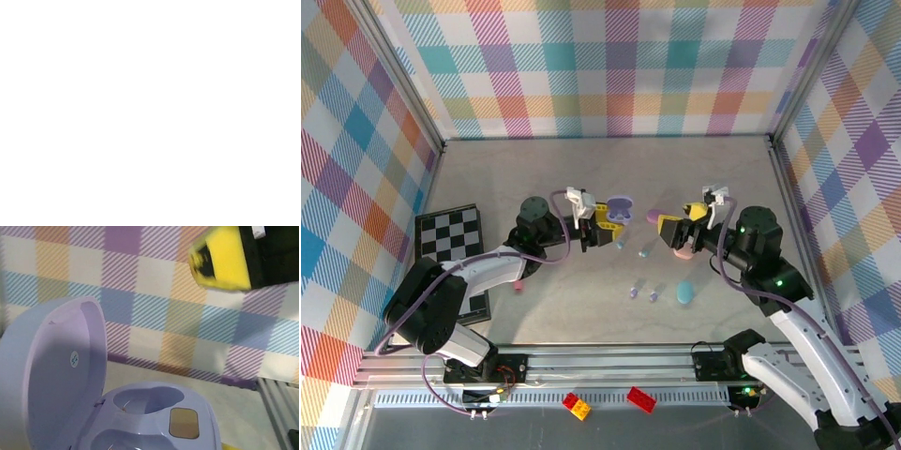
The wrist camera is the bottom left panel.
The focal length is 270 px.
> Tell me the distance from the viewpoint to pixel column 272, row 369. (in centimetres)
69.1 cm
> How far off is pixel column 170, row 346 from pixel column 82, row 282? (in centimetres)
28.0 cm
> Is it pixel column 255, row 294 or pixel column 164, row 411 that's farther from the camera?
Pixel column 255, row 294
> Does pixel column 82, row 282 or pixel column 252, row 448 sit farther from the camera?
Pixel column 82, row 282
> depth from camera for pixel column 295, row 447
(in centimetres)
45.1 cm
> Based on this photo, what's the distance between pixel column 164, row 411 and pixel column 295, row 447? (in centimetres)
47.5 cm
